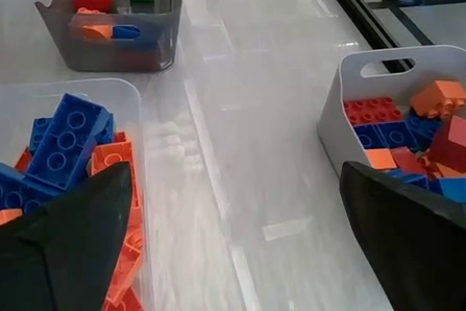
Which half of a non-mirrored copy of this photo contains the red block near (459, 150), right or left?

right

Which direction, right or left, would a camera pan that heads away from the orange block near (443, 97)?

left

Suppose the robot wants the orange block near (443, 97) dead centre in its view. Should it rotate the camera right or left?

right

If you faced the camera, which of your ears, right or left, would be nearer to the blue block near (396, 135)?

left

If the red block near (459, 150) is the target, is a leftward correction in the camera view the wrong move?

yes

